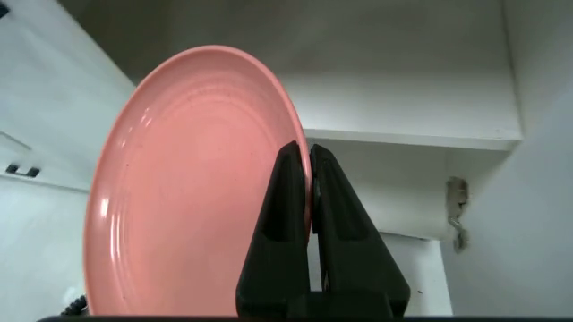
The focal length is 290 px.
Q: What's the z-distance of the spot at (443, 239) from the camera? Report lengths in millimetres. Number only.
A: 449
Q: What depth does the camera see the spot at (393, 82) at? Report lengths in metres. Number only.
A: 0.294
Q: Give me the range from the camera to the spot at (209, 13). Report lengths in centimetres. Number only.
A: 43.1
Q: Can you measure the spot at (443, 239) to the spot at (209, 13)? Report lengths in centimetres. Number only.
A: 49.8
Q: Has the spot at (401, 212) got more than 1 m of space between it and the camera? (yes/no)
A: no
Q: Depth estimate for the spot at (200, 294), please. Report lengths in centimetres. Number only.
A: 15.2
